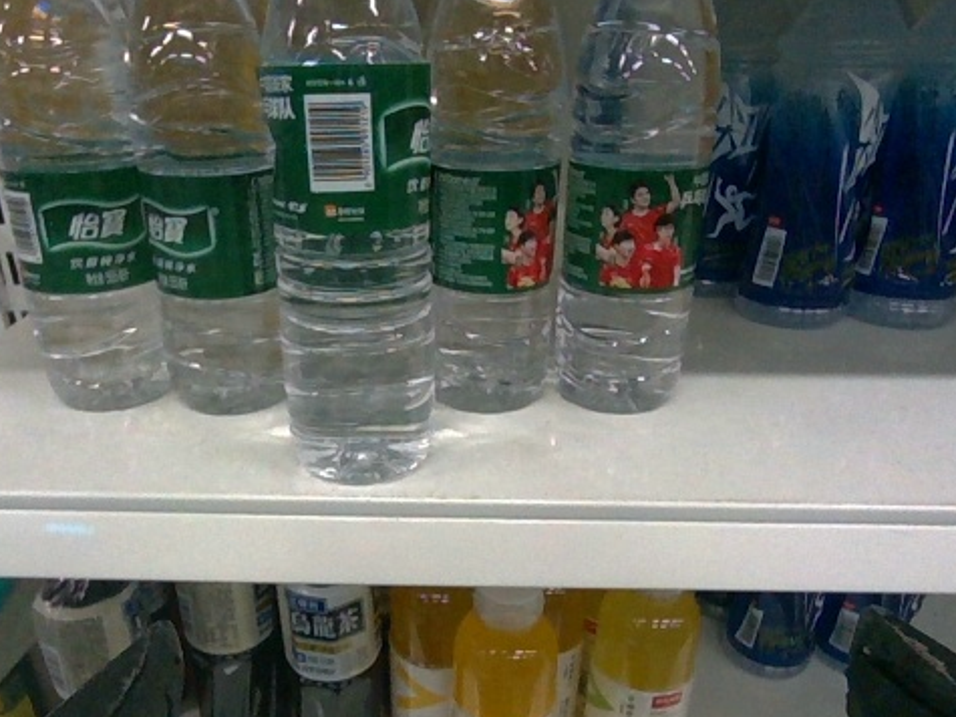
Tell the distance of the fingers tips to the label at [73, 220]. The label at [73, 220] is 13.3 inches away.
